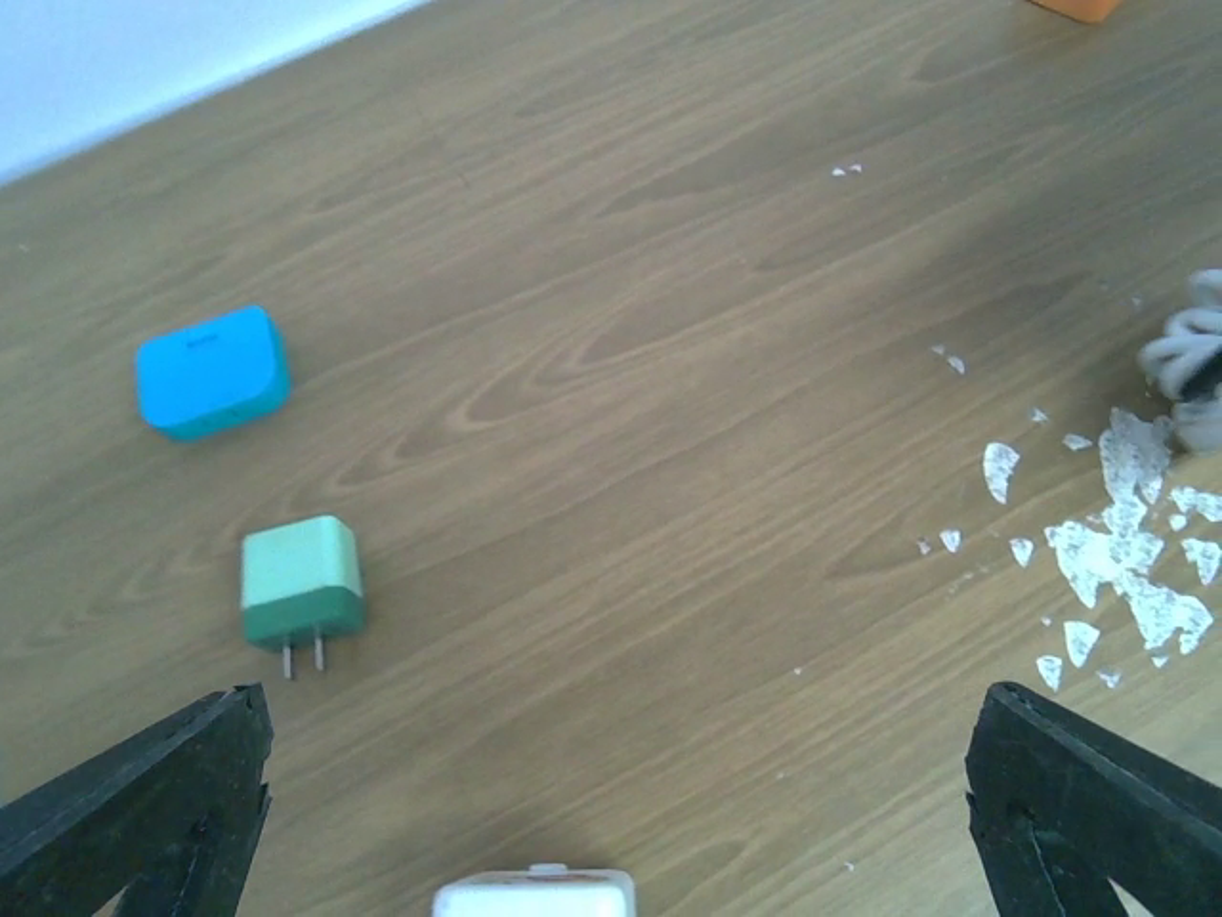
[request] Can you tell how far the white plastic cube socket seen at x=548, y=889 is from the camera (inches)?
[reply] About 8.3 in.
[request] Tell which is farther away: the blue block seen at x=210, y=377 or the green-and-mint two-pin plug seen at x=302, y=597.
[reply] That's the blue block.
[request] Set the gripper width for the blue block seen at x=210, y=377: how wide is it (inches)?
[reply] Just about 2.7 in.
